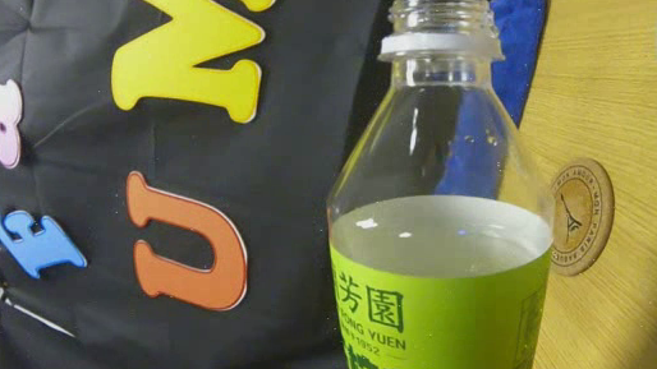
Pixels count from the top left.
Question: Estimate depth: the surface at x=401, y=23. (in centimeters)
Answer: 9.6 centimeters

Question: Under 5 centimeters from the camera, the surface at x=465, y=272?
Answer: no

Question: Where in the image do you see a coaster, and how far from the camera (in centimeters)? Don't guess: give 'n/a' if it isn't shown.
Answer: x=580, y=216, 25.0 centimeters

